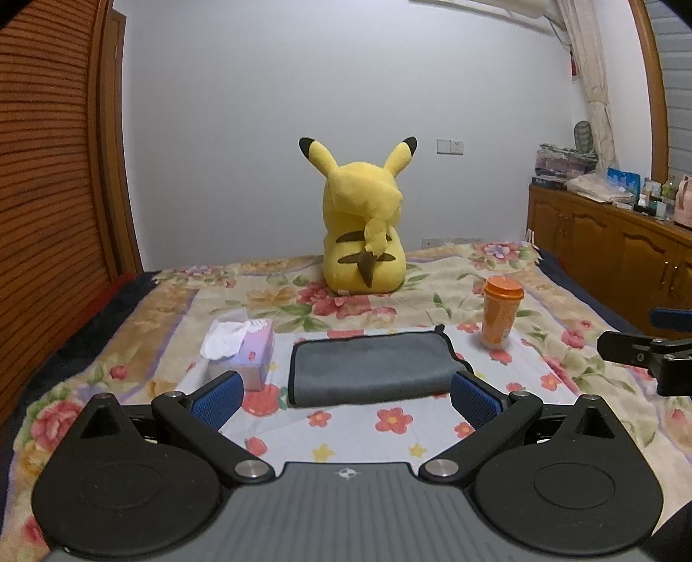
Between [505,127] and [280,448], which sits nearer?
[280,448]

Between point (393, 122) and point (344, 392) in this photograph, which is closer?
point (344, 392)

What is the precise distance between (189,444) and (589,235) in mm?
1805

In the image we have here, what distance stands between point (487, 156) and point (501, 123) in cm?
25.2

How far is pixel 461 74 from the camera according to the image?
147.7 cm

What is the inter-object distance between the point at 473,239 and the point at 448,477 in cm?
206.3

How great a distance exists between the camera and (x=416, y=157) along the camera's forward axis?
66.67 inches

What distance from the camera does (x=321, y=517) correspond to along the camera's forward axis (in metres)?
0.05

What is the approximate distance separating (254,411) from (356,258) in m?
0.49

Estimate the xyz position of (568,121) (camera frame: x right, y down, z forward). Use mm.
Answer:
(1493, -1221, 1577)

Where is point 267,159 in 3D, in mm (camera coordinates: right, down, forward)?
(-462, -773, 1623)

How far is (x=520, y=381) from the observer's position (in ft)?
1.62

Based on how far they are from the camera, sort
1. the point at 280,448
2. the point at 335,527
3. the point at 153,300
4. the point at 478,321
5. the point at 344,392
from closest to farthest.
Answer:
the point at 335,527 < the point at 280,448 < the point at 344,392 < the point at 478,321 < the point at 153,300

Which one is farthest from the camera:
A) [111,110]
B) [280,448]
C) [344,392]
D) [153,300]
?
[111,110]

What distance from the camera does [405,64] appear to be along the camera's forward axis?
1446 mm

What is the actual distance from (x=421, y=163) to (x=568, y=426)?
1866 millimetres

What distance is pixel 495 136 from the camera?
1646 mm

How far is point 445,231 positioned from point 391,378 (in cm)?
158.3

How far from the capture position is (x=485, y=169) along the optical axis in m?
1.74

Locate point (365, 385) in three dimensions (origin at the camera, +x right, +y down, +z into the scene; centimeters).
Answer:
(2.3, 13.3, 48.1)

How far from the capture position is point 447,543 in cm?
3.9

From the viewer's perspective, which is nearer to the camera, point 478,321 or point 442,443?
point 442,443

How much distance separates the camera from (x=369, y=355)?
0.57 meters
